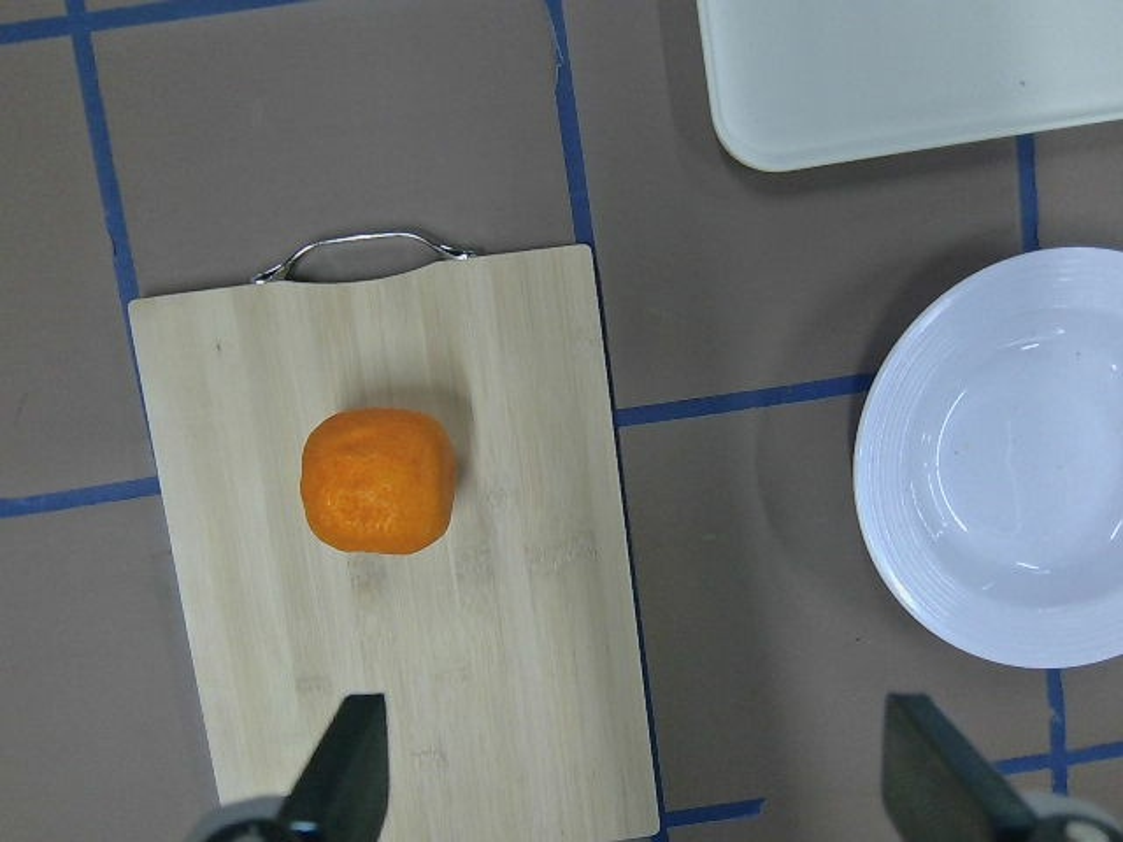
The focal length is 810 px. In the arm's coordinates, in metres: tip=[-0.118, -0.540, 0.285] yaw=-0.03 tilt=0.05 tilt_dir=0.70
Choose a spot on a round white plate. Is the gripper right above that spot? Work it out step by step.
Round white plate: at (988, 455)
Spot straight below the gripper: (573, 489)
Error right in the image: about 0.231 m
Error up in the image: about 0.014 m
Image right, in the arm's axes = (cos(yaw), sin(yaw)) = (cos(-0.03), sin(-0.03)) = (1.000, -0.030)
Image up, in the arm's axes = (-sin(yaw), cos(yaw)) = (0.030, 1.000)
Move = error right * image right + error up * image up = 0.231 * (1.000, -0.030) + 0.014 * (0.030, 1.000) = (0.231, 0.007) m
Target = tip + move = (-0.118, -0.540) + (0.231, 0.007) = (0.113, -0.533) m
Length of the move = sqrt(0.231^2 + 0.007^2) = 0.231 m
Lined up (within 0.02 m)? 0.231 >= 0.02, so no
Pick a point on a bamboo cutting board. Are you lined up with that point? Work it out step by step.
Bamboo cutting board: at (493, 635)
Spot straight below the gripper: (573, 489)
Error right in the image: about -0.045 m
Error up in the image: about -0.080 m
Image right, in the arm's axes = (cos(yaw), sin(yaw)) = (cos(-0.03), sin(-0.03)) = (1.000, -0.030)
Image up, in the arm's axes = (-sin(yaw), cos(yaw)) = (0.030, 1.000)
Move = error right * image right + error up * image up = -0.045 * (1.000, -0.030) + (-0.080) * (0.030, 1.000) = (-0.047, -0.079) m
Target = tip + move = (-0.118, -0.540) + (-0.047, -0.079) = (-0.165, -0.619) m
Length of the move = sqrt((-0.047)^2 + (-0.079)^2) = 0.092 m
Lined up (within 0.02 m)? 0.092 >= 0.02, so no
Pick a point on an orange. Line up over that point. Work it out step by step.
Orange: at (376, 465)
Spot straight below the gripper: (573, 489)
Error right in the image: about -0.092 m
Error up in the image: about 0.024 m
Image right, in the arm's axes = (cos(yaw), sin(yaw)) = (cos(-0.03), sin(-0.03)) = (1.000, -0.030)
Image up, in the arm's axes = (-sin(yaw), cos(yaw)) = (0.030, 1.000)
Move = error right * image right + error up * image up = -0.092 * (1.000, -0.030) + 0.024 * (0.030, 1.000) = (-0.091, 0.027) m
Target = tip + move = (-0.118, -0.540) + (-0.091, 0.027) = (-0.209, -0.513) m
Length of the move = sqrt((-0.091)^2 + 0.027^2) = 0.095 m
Lined up to begin with (within 0.02 m)? 0.095 >= 0.02, so no
